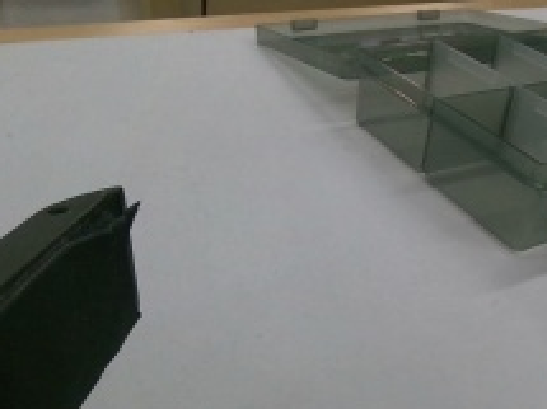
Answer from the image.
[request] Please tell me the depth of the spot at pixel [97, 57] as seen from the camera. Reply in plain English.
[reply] Close to 37.3 cm.
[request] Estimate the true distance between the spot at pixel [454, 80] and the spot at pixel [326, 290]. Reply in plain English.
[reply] 15.1 cm or so.
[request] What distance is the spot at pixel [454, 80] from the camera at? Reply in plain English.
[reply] Close to 28.4 cm.
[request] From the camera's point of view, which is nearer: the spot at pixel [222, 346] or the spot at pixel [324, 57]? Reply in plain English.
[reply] Should be the spot at pixel [222, 346].
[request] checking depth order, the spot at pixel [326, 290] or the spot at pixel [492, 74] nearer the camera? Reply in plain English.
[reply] I'd say the spot at pixel [326, 290].
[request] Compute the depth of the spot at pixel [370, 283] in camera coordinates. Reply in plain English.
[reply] Roughly 20.1 cm.
